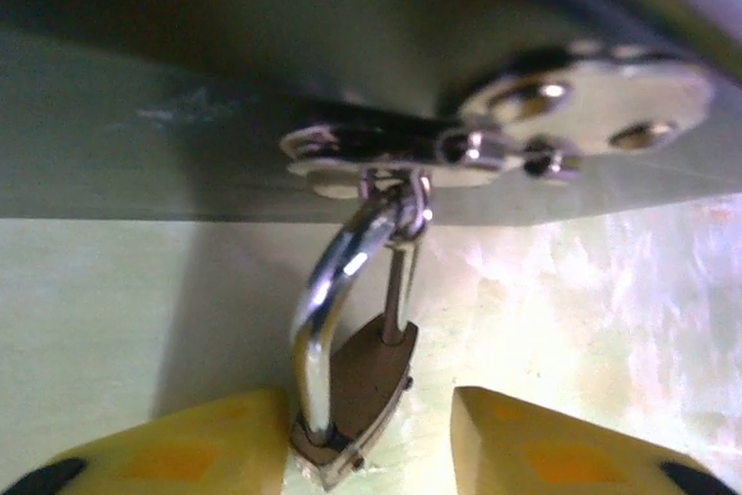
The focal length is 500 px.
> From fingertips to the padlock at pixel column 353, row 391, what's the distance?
0.4 cm
